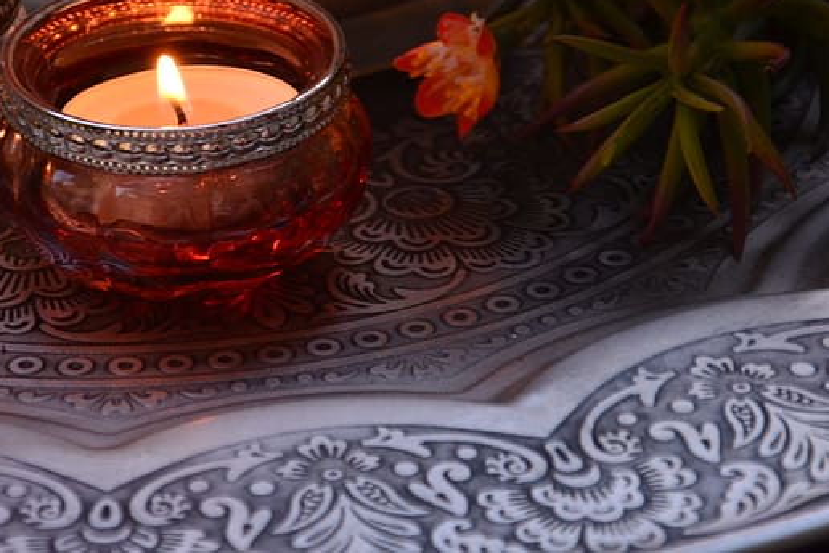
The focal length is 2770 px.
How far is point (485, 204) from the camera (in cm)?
49.5
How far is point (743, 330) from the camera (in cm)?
45.1
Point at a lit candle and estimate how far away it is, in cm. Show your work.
Pixel: (179, 95)
Edges: (63, 106), (294, 89)
Apparent span = √((294 − 63)² + (106 − 89)²) = 232 px
True span ≈ 4.0 cm
Distance from the camera = focal length × true span / apparent span = 2770 × 4.0 / 232 = 47.8 cm
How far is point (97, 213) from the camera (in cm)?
44.7
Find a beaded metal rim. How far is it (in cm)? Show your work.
Pixel: (177, 140)
Edges: (7, 114), (351, 92)
Apparent span = √((351 − 7)² + (114 − 92)²) = 345 px
True span ≈ 5.5 cm
Distance from the camera = focal length × true span / apparent span = 2770 × 5.5 / 345 = 44.2 cm
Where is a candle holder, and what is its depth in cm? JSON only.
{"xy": [177, 171], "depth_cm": 43.7}
